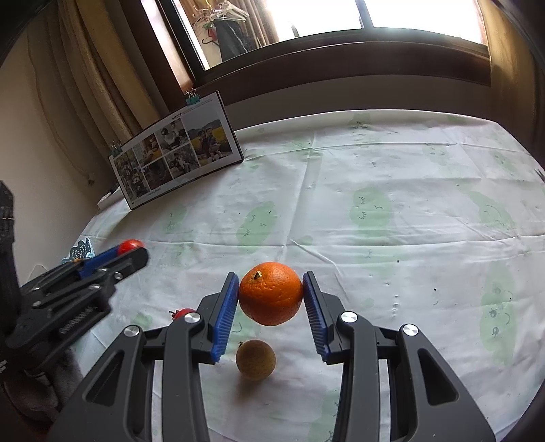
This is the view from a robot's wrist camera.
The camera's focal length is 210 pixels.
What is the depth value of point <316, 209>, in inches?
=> About 8.6 in.
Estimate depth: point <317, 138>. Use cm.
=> 33.2 cm or so.
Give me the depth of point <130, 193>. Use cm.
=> Roughly 39.6 cm.
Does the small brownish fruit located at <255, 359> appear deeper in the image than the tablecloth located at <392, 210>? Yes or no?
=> No
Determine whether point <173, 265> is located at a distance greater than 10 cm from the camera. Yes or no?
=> Yes
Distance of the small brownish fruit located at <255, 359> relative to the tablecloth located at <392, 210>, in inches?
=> It's about 7.0 in.
